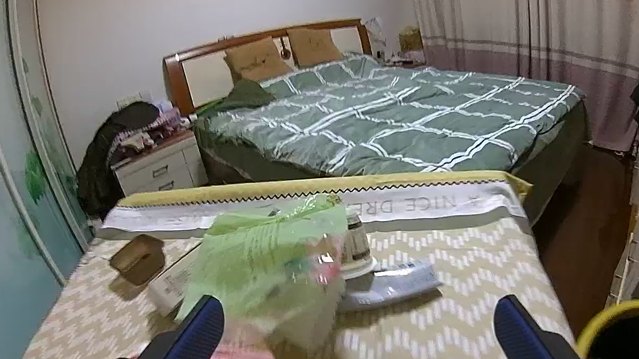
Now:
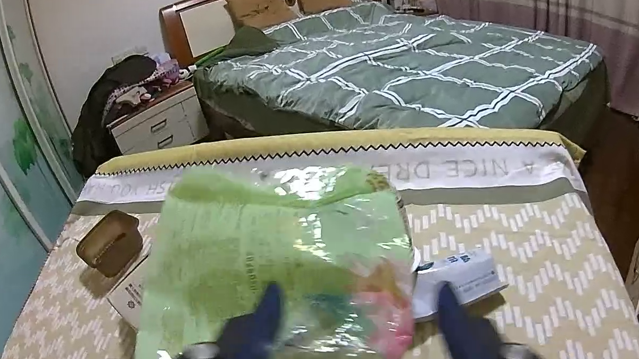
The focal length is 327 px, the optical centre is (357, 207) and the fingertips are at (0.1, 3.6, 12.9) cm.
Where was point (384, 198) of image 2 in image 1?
[337, 210]
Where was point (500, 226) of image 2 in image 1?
[445, 245]
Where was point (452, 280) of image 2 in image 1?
[399, 279]
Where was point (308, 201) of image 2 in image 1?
[288, 217]
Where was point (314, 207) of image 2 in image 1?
[290, 220]
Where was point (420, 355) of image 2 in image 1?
[375, 331]
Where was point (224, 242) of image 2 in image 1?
[237, 246]
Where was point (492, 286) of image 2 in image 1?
[431, 284]
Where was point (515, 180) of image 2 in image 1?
[462, 210]
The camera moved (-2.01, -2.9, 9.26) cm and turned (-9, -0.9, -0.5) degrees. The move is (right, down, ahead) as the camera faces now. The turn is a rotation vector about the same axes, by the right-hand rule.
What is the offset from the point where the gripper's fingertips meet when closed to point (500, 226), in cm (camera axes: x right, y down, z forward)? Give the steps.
In image 1: (445, 245)
Lens distortion: too large to triangulate
Depth by eye ≈ 26.0 cm
Right of the camera ≈ 12.2 cm
Down from the camera ≈ 1.6 cm
From the fingertips = (right, down, depth) - fingertips = (12.2, 1.6, 26.0) - (0.1, 3.6, 12.9) = (12.1, -2.0, 13.1) cm
Would closing now pinch that exact spot? no
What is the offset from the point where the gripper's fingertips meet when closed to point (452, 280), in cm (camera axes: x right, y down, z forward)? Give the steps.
In image 1: (399, 279)
Lens distortion: small
Without the rotation = (399, 279) rotated by (9, 0.9, 0.5) degrees = (403, 227)
Parallax in y = 227 - 280 = -53 px
Pixels from centre = 227 - 207 = 20 px
Depth = (focal length · move down - pixels from centre · move ahead) / parallax = (327 · (-2.9) - 20 · 9.26) / (-53) = (-948.3 - 185.2) / (-53) = -1133.5 / (-53) = 21.4 cm
Right of the camera ≈ 6.5 cm
Down from the camera ≈ 5.0 cm
From the fingertips = (right, down, depth) - fingertips = (6.5, 5.0, 21.4) - (0.1, 3.6, 12.9) = (6.4, 1.4, 8.5) cm
Would closing now pinch that exact spot? no
